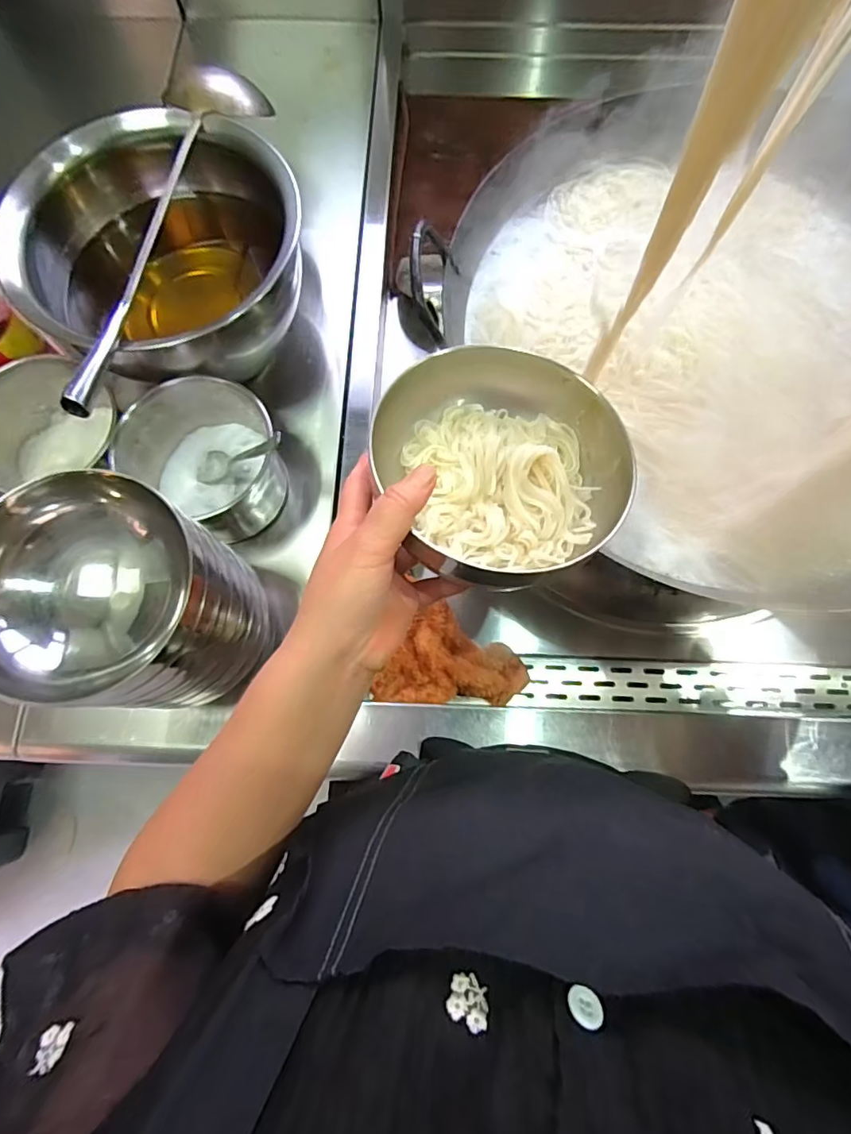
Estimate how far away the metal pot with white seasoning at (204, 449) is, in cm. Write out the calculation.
Edge pixels: (129, 407), (284, 506)
Real span ≈ 19.3 cm
Span in the image = √((284 - 129)² + (506 - 407)²) = 184 px
Focal length ≈ 530 px
Distance from the camera = focal length × real span / span in the image = 530 × 19.3 / 184 = 55.6 cm
